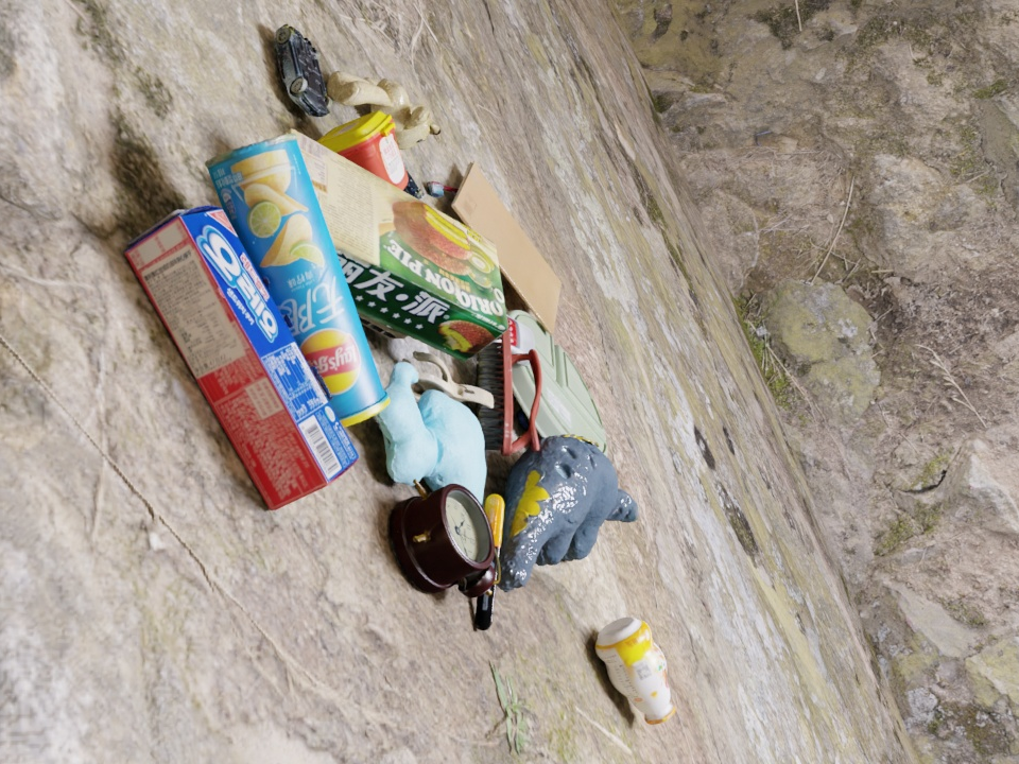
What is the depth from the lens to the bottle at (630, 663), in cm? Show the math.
Edges: (613, 621), (664, 721)
Actual span across the line of sight: about 11.9 cm
Span in pixels = sqrt((664 - 613)^2 + (721 - 621)^2) = 112 px
Focal length: about 970 px
Depth = focal length * actual span / span in pixels = 970 * 11.9 / 112 = 103.1 cm
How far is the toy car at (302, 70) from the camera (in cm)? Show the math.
Edges: (288, 24), (312, 115)
Actual span across the line of sight: about 9.3 cm
Span in pixels = sqrt((312 - 288)^2 + (115 - 24)^2) = 94 px
Depth = focal length * actual span / span in pixels = 970 * 9.3 / 94 = 96.0 cm
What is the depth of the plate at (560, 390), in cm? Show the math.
Edges: (533, 316), (533, 449)
Actual span across the line of sight: about 16.3 cm
Span in pixels = 449 - 316 = 133 px
Depth = focal length * actual span / span in pixels = 970 * 16.3 / 133 = 118.9 cm
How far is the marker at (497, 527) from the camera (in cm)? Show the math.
Edges: (495, 494), (483, 630)
Actual span across the line of sight: about 12.2 cm
Span in pixels = sqrt((495 - 483)^2 + (630 - 494)^2) = 137 px
Depth = focal length * actual span / span in pixels = 970 * 12.2 / 137 = 86.4 cm
